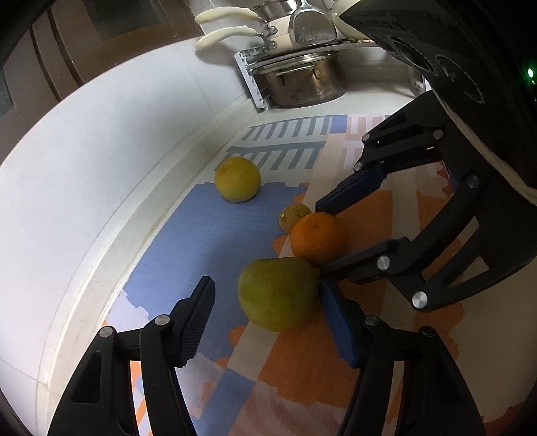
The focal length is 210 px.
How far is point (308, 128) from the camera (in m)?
0.297
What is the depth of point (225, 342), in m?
0.133
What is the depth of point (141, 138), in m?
0.246
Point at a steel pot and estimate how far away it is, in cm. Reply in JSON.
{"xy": [306, 79], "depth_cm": 33.1}
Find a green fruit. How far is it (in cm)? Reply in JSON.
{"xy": [278, 291], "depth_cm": 10.0}
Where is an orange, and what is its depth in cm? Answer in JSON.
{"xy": [319, 238], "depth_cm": 12.5}
